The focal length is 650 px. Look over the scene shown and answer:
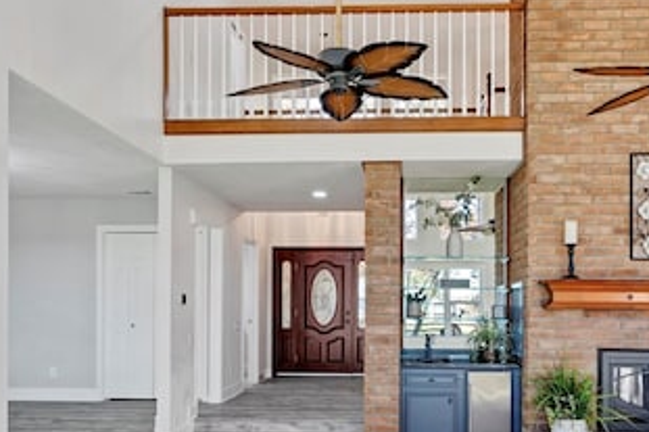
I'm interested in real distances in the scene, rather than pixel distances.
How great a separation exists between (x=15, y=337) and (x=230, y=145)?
153 inches

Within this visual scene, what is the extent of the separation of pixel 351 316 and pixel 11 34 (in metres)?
7.60

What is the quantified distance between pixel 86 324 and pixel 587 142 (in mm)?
5641

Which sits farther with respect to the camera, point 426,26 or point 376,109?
point 426,26

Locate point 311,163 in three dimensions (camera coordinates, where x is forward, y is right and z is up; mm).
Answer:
(5648, -90, 421)

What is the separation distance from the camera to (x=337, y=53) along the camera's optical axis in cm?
338

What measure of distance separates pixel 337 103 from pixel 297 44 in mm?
5259

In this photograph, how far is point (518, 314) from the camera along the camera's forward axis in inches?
215

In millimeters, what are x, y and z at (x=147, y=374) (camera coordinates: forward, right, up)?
(7397, -2004, -1826)

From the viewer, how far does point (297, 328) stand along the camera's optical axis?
10485mm

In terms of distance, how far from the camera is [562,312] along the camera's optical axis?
5028 mm

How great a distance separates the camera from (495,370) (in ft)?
17.4

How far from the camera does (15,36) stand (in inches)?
140

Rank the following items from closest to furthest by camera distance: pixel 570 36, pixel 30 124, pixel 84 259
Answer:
pixel 30 124
pixel 570 36
pixel 84 259

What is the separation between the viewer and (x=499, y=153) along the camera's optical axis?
17.5ft

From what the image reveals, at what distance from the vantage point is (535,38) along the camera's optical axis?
5315 millimetres

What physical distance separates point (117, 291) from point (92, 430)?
2.17m

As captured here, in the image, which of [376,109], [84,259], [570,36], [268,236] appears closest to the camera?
[570,36]

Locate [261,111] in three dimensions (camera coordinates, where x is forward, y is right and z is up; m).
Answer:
(8.00, -0.72, 1.20)

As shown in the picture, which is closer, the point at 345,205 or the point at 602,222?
the point at 602,222

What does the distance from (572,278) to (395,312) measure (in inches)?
57.0

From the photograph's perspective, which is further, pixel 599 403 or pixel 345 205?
pixel 345 205

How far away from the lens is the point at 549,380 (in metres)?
4.90
